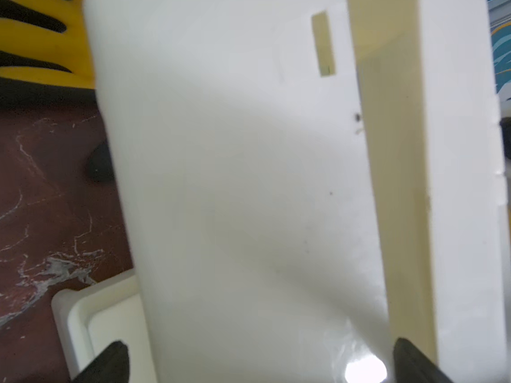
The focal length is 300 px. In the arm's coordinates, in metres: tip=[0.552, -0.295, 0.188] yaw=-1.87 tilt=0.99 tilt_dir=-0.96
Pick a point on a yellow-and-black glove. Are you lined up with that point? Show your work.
Yellow-and-black glove: at (15, 31)
Going straight down, the gripper lands at: (256, 352)
Gap right in the picture ≈ -0.073 m
Gap up in the picture ≈ 0.155 m
Picture right, in the arm's axes = (cos(yaw), sin(yaw)) = (cos(-1.87), sin(-1.87)) = (-0.295, -0.956)
Picture up, in the arm's axes = (-sin(yaw), cos(yaw)) = (0.956, -0.295)
Move = gap right · picture right + gap up · picture up = -0.073 · (-0.295, -0.956) + 0.155 · (0.956, -0.295) = (0.170, 0.024) m
New position = tip + move = (0.552, -0.295) + (0.170, 0.024) = (0.722, -0.271) m
Distance to move = √(0.170² + 0.024²) = 0.172 m
Lined up (within 0.02 m)? 0.172 ≥ 0.02, so no
